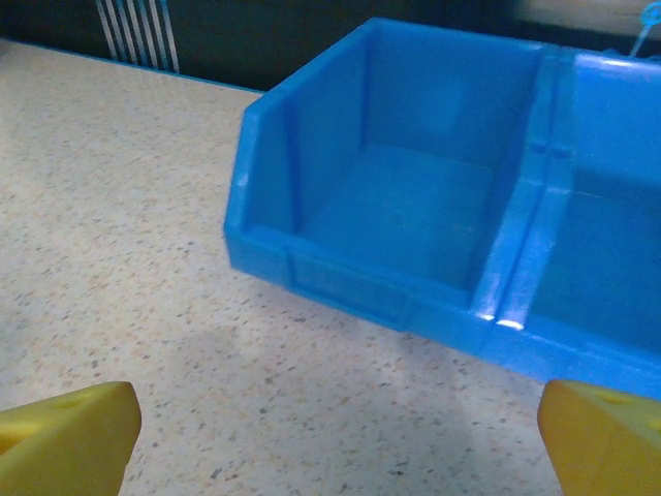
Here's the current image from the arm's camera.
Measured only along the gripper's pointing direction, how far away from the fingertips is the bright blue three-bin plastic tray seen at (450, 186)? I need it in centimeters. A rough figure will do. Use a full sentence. Projected onto the approach axis, the distance from the fingertips to the bright blue three-bin plastic tray seen at (450, 186) comes to 27 centimeters.
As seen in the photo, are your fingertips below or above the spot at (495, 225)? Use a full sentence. In the photo, the fingertips are below the spot at (495, 225).
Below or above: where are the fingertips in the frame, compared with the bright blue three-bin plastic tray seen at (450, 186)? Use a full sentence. The fingertips appear below the bright blue three-bin plastic tray seen at (450, 186) in the frame.
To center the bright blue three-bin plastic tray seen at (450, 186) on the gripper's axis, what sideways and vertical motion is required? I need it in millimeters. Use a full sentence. The sideways and vertical offset from the gripper's axis to the bright blue three-bin plastic tray seen at (450, 186) is 100 millimeters to the right and 32 millimeters down.
